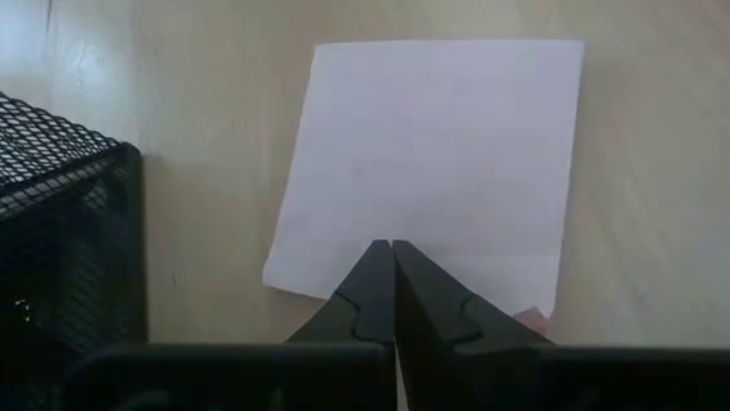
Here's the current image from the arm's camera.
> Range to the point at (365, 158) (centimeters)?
Roughly 10.1 cm
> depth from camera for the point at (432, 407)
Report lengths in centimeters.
Roughly 7.0 cm
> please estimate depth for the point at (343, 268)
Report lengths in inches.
Roughly 3.9 in
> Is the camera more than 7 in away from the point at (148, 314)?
Nope
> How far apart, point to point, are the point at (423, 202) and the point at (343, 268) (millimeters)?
Roughly 25 mm
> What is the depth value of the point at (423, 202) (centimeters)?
Roughly 9.5 cm
